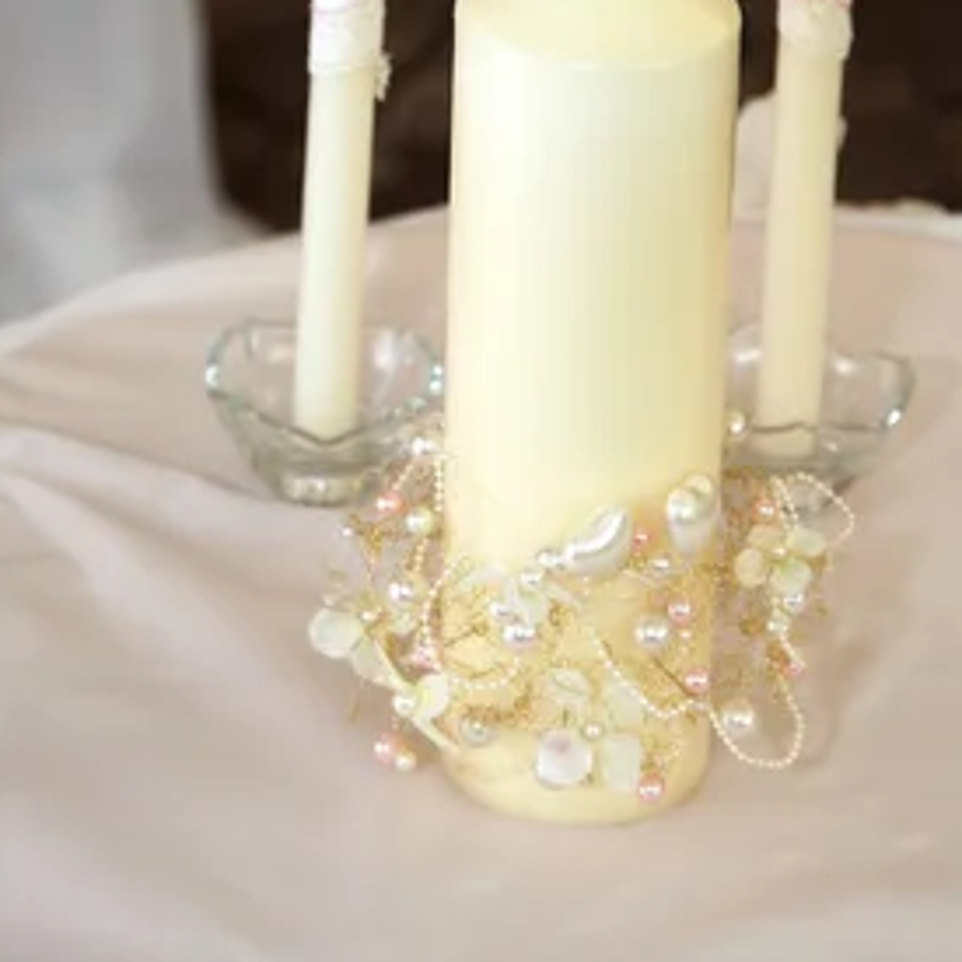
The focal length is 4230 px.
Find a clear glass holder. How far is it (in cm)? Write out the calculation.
Location: (302, 453)
Endpoints: (211, 400), (435, 411)
Span in the image = √((435 − 211)² + (411 − 400)²) = 224 px
Physical span ≈ 5.2 cm
Depth = focal length × physical span ÷ span in the image = 4230 × 5.2 ÷ 224 = 98.2 cm
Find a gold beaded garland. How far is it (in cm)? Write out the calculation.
Location: (592, 638)
Endpoints: (313, 638), (816, 603)
Span in the image = √((816 − 313)² + (638 − 603)²) = 504 px
Physical span ≈ 10.2 cm
Depth = focal length × physical span ÷ span in the image = 4230 × 10.2 ÷ 504 = 85.6 cm
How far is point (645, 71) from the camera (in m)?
0.816
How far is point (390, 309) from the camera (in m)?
1.049
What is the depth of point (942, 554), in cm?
95.1
